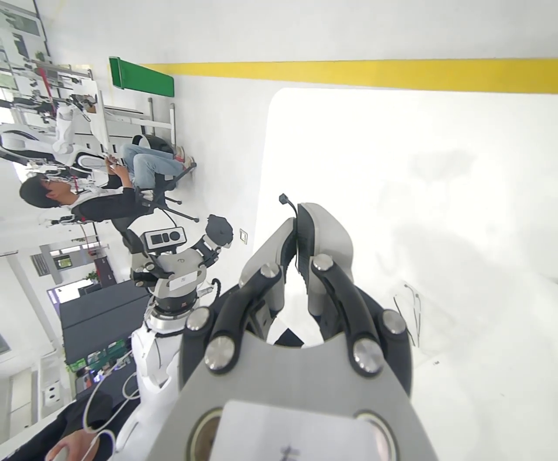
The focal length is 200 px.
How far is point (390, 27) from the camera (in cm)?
80.6
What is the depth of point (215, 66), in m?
1.57
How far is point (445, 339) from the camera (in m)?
0.30
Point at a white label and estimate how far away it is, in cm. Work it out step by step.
Position in the image: (287, 433)
Endpoints: (217, 431), (381, 431)
Size in the image = 381 − 217 = 164 px
Real size ≈ 3.7 cm
Depth = focal length × real size / size in the image = 200 × 3.7 / 164 = 4.5 cm
